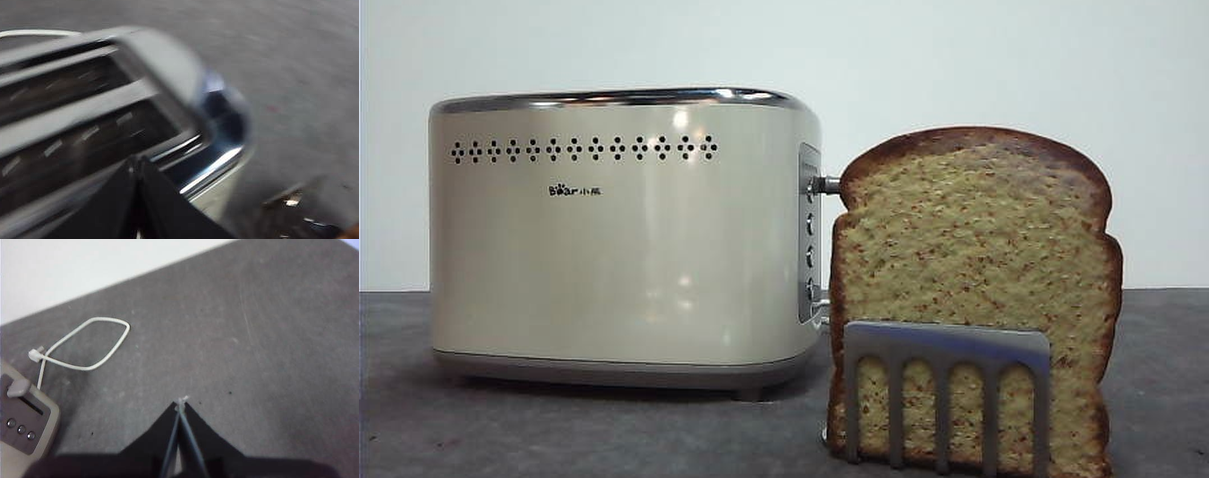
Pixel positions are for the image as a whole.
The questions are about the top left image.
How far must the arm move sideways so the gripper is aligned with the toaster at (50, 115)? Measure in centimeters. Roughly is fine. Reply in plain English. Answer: Measured sideways from the fingers, the position of the toaster at (50, 115) is 5 cm left.
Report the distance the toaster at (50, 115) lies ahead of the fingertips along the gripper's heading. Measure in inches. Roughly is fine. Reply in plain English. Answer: The approach-axis offset between the TCP and the toaster at (50, 115) is 4 in.
